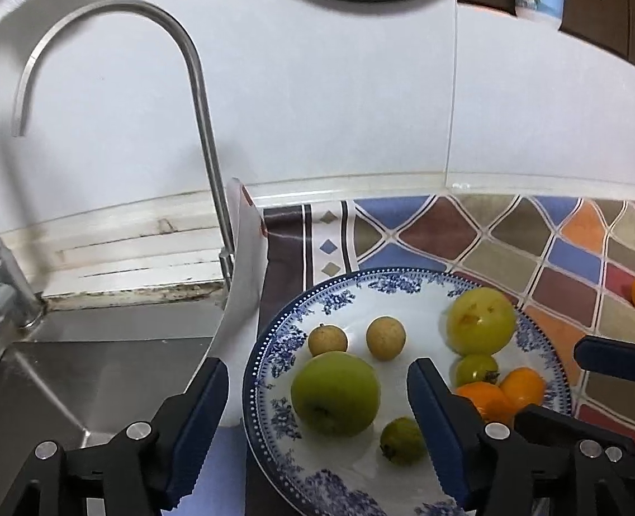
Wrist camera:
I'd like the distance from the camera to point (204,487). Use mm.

160 mm

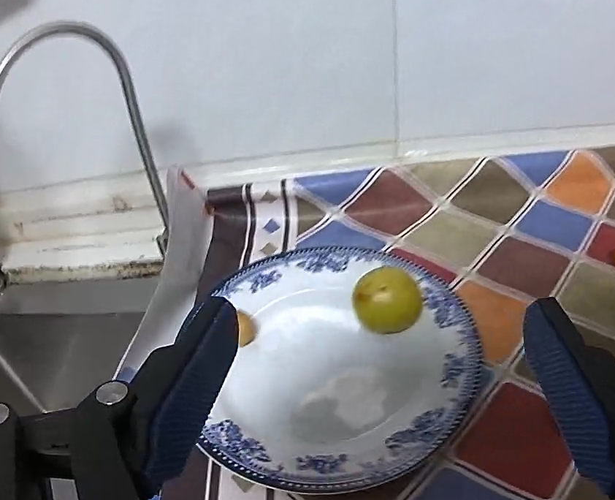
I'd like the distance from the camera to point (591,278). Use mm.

332 mm

